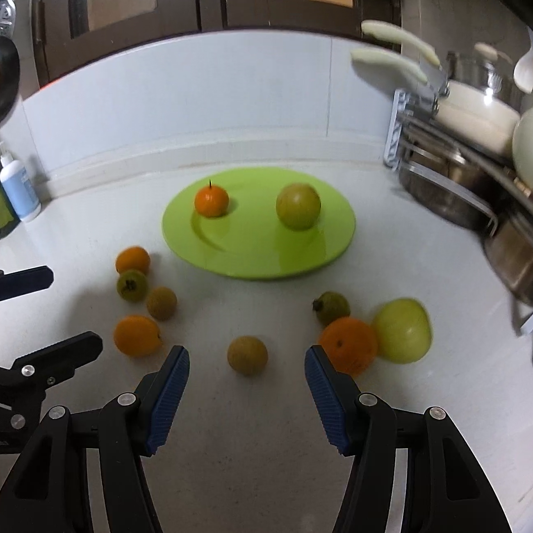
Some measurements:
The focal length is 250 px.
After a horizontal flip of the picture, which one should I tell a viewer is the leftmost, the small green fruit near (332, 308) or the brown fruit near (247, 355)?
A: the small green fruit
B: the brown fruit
A
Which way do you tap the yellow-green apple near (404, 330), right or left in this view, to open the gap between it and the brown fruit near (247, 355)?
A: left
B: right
B
